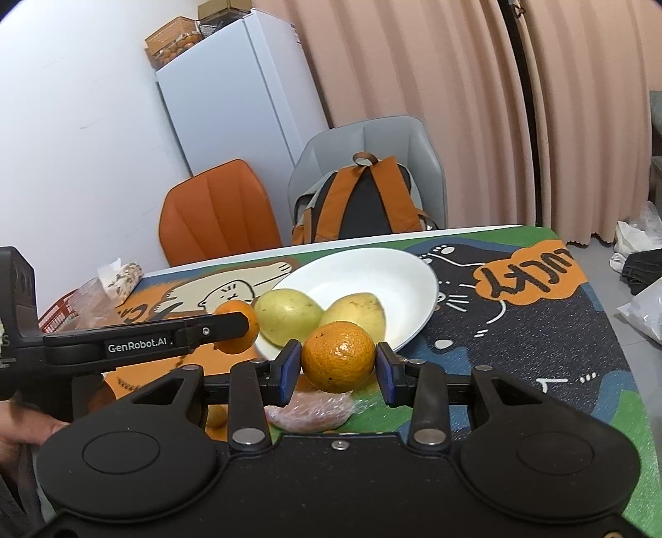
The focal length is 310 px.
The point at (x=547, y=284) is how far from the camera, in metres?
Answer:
0.304 metres
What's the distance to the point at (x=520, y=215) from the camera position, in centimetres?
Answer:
141.9 centimetres
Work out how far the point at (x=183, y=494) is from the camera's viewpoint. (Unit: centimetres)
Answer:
3.6 centimetres
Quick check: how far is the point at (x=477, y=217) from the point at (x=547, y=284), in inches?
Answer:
52.1 inches
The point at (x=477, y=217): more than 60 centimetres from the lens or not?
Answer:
yep
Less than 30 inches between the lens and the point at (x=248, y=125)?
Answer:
nope
